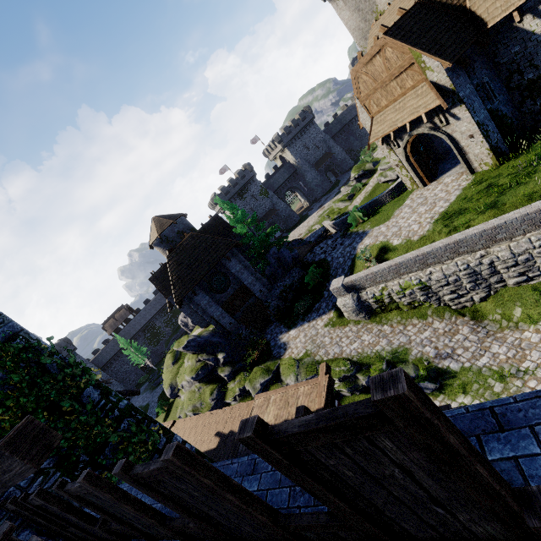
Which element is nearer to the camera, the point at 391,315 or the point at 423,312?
the point at 423,312

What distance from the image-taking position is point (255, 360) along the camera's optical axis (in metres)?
22.0

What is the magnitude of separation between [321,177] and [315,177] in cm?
168

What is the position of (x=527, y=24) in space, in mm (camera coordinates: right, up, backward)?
(11523, 11031, -12109)

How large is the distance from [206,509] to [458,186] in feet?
63.1

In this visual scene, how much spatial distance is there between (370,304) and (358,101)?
13.3 metres

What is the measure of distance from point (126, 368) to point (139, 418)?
60260 mm

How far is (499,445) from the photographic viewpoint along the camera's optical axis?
212 cm

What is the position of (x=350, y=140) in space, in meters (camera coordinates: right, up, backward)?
(19.93, 32.38, -67.50)

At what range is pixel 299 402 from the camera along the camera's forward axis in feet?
32.7

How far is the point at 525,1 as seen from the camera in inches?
444

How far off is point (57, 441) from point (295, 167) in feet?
227

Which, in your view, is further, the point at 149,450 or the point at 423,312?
the point at 423,312

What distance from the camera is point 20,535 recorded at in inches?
233

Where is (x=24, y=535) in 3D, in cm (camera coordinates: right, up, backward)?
(-541, -584, -596)

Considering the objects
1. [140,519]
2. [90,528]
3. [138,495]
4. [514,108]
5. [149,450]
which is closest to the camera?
[140,519]

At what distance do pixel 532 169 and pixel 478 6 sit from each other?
27.0 feet

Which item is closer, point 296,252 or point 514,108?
point 514,108

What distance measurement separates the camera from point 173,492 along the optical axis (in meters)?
2.63

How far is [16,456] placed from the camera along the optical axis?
227 centimetres

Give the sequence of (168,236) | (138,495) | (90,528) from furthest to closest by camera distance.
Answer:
1. (168,236)
2. (138,495)
3. (90,528)

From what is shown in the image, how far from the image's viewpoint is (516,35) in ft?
41.4

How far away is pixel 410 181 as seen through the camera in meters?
19.8
